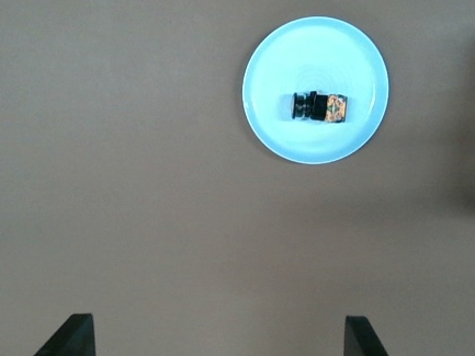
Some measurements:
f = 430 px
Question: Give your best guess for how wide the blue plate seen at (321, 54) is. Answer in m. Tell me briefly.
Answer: About 0.186 meters.

